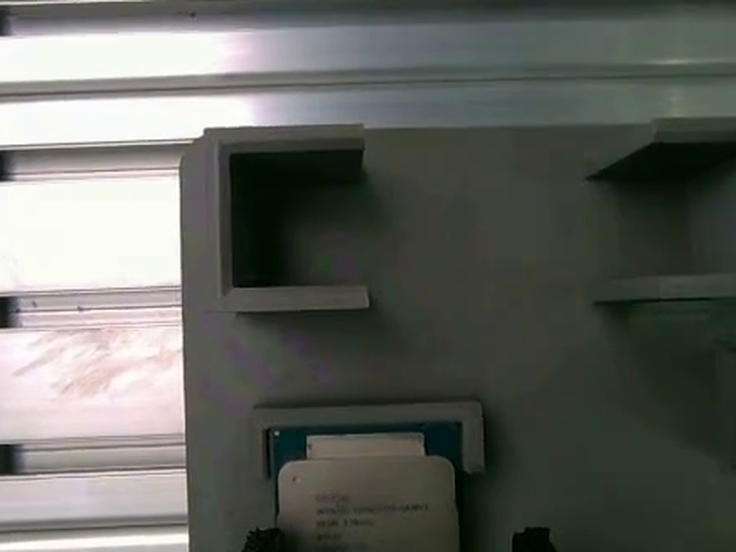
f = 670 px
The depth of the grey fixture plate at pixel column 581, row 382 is 177 mm.
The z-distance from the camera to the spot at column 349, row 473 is 158 mm.
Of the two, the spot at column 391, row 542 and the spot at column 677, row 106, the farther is the spot at column 677, row 106.
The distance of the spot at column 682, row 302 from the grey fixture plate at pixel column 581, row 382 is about 35 mm.
